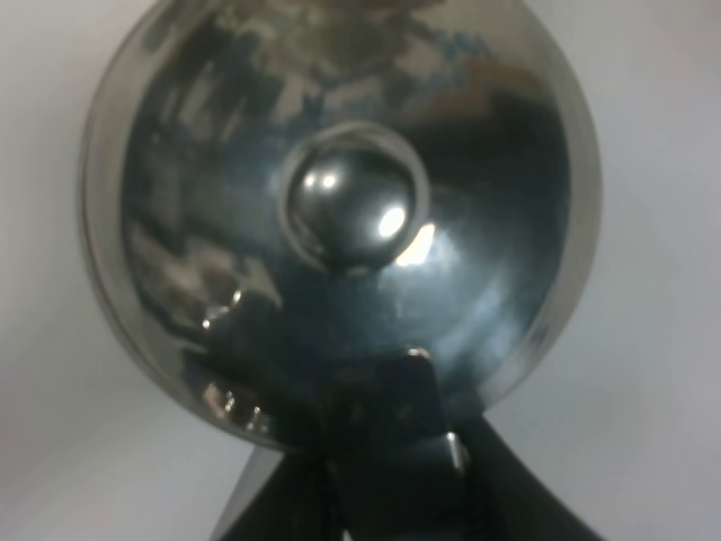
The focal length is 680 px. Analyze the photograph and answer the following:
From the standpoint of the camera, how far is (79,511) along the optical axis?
26.9 cm

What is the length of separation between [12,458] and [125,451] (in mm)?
47

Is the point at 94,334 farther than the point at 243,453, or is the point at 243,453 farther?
the point at 243,453

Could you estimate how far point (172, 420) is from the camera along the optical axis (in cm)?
28.5

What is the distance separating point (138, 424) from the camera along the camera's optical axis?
0.27 metres

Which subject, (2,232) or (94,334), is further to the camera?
(94,334)

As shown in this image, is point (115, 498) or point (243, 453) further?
point (243, 453)

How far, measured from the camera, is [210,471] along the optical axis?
1.057 feet

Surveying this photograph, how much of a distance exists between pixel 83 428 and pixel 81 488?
0.03 meters

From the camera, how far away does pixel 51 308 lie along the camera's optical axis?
0.22 metres

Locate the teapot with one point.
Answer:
(338, 215)

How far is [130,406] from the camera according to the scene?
0.859ft

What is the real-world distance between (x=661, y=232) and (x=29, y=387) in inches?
11.21

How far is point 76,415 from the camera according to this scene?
24.4cm

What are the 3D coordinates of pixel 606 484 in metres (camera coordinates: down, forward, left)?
(0.110, 0.361, -0.127)

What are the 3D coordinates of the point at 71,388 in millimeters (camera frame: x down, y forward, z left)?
(40, 237, 100)

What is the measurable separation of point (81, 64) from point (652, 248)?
0.27 m

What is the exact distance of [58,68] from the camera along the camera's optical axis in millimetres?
183
